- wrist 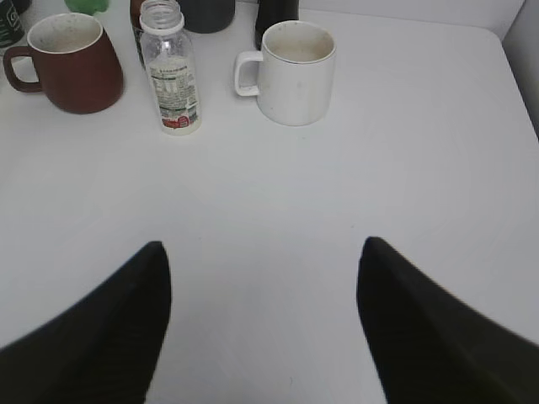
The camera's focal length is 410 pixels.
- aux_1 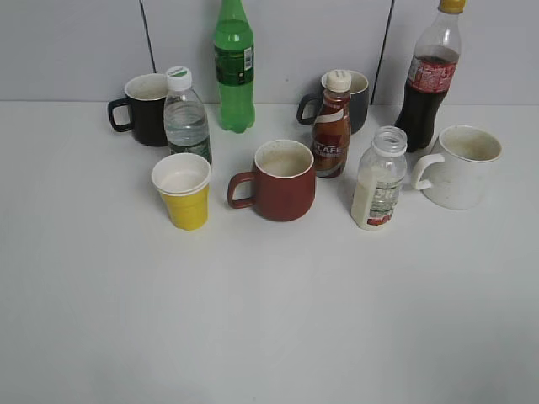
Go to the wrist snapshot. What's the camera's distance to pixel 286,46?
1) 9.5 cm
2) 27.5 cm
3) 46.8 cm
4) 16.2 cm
3)
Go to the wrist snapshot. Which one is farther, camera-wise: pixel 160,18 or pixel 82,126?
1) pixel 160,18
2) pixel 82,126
2)
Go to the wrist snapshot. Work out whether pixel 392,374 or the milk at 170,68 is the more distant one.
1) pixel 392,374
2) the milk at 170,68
2)
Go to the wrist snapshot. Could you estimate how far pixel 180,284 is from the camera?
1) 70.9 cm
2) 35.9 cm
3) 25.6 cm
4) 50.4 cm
2)
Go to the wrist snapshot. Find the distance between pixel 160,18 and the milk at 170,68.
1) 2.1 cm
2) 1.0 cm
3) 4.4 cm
3)
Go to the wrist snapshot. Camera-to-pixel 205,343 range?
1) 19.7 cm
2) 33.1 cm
2)
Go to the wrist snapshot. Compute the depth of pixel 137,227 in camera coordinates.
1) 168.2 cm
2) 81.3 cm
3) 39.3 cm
3)
